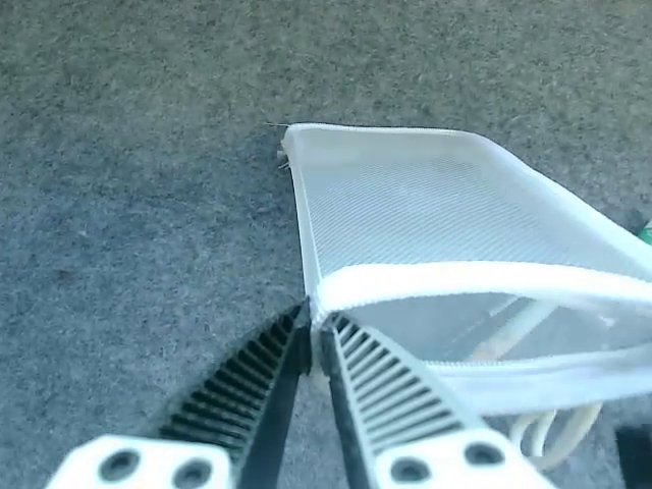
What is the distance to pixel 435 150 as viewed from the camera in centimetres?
27.1

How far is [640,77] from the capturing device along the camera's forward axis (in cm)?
32.3

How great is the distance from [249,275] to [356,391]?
206mm

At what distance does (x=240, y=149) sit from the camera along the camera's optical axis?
0.32 m

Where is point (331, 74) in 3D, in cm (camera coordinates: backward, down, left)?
(-32.8, -12.0, -0.4)

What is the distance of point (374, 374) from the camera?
0.320 feet

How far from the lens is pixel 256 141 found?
316mm

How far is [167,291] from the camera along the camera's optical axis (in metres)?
0.29

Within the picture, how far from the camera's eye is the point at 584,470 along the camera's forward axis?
258 millimetres

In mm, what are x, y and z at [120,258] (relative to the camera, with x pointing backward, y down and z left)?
(-297, 10, 132)

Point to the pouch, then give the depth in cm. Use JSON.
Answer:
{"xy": [428, 204], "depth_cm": 22.1}

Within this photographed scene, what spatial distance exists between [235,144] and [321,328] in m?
0.22

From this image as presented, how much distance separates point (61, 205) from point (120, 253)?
0.06 metres

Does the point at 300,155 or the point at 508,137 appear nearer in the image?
the point at 300,155

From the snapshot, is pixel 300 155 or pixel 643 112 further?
pixel 643 112

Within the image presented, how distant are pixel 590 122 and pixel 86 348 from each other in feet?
1.18

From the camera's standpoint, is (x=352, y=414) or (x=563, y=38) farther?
(x=563, y=38)

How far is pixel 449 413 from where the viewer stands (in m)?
0.08
